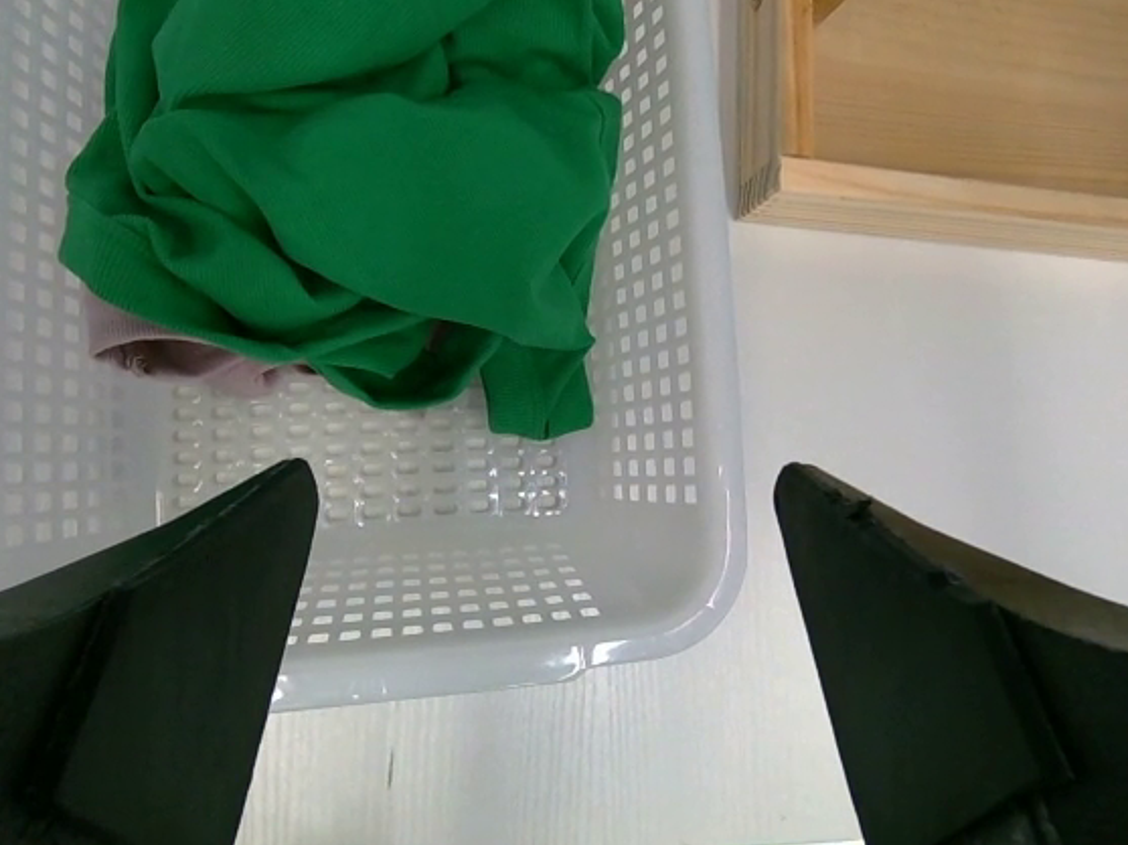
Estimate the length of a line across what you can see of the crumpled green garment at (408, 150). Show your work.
Actual size: about 19.0 cm
Edges: (101, 120), (615, 171)
Size in the image = sqrt((615 - 101)^2 + (171 - 120)^2) = 517 px
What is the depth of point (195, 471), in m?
0.342
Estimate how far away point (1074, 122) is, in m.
0.445
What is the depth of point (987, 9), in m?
0.443
